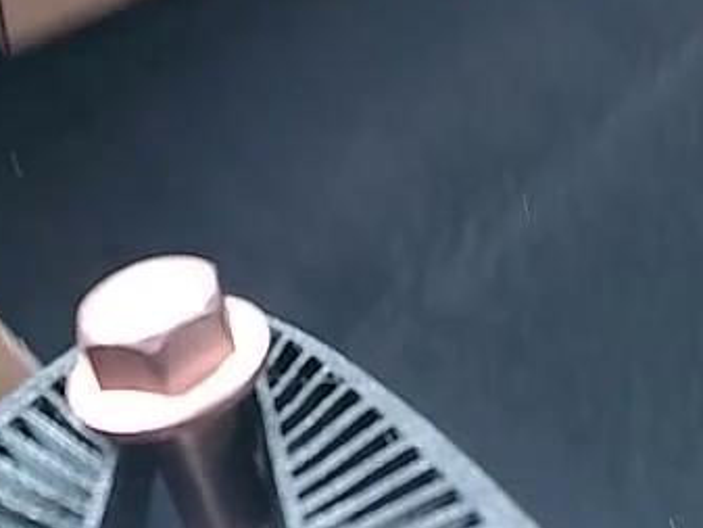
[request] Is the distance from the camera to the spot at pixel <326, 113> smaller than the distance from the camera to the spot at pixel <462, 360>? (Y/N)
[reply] N
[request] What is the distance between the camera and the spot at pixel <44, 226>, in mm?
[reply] Roughly 298 millimeters from the viewpoint.
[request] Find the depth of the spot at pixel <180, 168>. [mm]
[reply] Looks like 322 millimeters.
